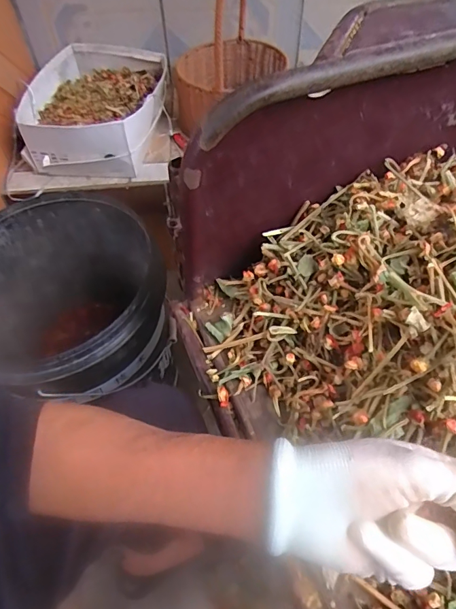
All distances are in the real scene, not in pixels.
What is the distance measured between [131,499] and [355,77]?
327 millimetres

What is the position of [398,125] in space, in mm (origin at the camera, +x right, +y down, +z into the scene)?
(156, -163, 391)

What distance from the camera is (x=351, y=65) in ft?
0.99

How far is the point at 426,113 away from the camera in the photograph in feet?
1.29

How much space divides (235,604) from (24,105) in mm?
868

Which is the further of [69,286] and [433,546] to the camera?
[69,286]

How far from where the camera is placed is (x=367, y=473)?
225 millimetres

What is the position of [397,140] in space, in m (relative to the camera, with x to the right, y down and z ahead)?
(0.163, -0.157, 0.411)

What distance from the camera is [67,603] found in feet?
2.04

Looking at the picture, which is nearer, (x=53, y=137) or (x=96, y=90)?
(x=53, y=137)

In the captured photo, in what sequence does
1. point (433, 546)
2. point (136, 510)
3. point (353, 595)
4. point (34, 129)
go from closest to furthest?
1. point (433, 546)
2. point (136, 510)
3. point (353, 595)
4. point (34, 129)

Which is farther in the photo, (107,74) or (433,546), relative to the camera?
(107,74)

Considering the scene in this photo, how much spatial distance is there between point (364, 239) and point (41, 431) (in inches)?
11.48

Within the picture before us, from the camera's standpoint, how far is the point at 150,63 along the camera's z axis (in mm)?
844

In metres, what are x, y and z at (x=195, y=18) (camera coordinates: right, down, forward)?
(-0.069, -0.600, 0.881)

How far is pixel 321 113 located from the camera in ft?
1.12

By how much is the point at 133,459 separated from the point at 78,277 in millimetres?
553

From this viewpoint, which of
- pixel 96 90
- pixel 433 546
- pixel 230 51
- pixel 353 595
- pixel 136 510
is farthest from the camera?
pixel 230 51

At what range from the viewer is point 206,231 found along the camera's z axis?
38.9 cm

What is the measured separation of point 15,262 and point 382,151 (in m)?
0.57

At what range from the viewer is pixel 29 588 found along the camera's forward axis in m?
0.37

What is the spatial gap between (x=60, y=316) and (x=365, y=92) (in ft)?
2.10

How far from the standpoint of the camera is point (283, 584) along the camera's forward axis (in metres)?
0.64
